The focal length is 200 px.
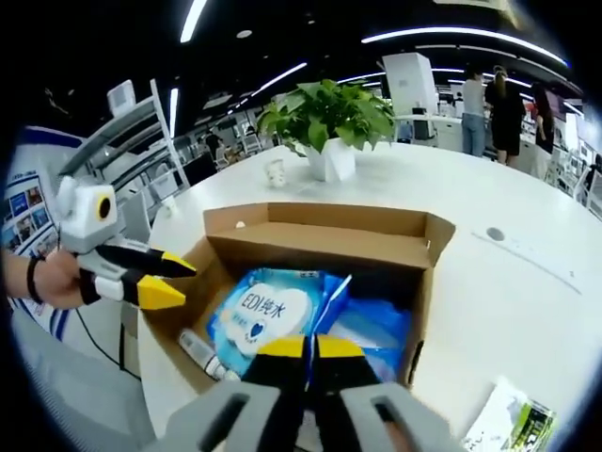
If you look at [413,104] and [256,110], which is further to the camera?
[256,110]

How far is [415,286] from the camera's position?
143 millimetres

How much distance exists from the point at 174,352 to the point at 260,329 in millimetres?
124

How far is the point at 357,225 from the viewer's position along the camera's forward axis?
308 millimetres

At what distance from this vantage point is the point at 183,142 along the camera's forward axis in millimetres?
4497

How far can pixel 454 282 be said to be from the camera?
205 millimetres

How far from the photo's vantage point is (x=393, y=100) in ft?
13.27

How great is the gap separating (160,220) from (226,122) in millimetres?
5742

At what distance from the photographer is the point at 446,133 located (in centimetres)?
202.4

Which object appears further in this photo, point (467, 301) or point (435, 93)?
point (435, 93)

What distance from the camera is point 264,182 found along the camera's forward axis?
742 millimetres

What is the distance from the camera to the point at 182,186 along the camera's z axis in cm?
176.3

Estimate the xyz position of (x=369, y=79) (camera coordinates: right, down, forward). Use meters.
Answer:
(1.811, -4.886, 4.266)

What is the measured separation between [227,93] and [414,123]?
4941 mm

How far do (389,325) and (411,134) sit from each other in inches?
173.91

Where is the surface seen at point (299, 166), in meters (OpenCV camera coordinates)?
(-0.040, -0.326, 0.809)

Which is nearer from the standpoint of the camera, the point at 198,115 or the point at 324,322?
the point at 324,322

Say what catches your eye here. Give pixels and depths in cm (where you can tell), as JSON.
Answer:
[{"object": "silvery tube", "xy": [198, 352], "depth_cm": 17.8}, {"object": "printed packet", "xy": [513, 424]}, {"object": "small white cup", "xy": [274, 171], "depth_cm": 60.4}, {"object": "potted plant", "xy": [329, 122], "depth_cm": 42.5}, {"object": "soft blue wipes pack", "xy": [263, 315], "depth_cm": 15.6}, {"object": "open brown cardboard shoe box", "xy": [329, 240]}]
